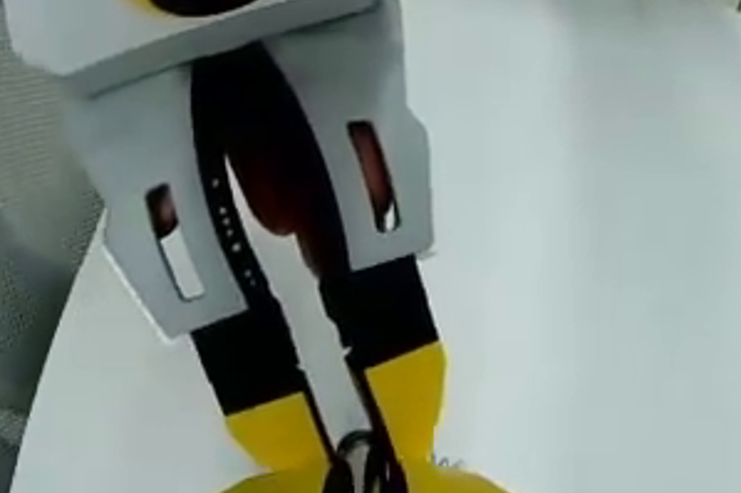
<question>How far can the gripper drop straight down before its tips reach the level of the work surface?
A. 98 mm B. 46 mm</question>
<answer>A</answer>
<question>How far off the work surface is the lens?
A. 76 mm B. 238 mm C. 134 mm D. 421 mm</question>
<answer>B</answer>
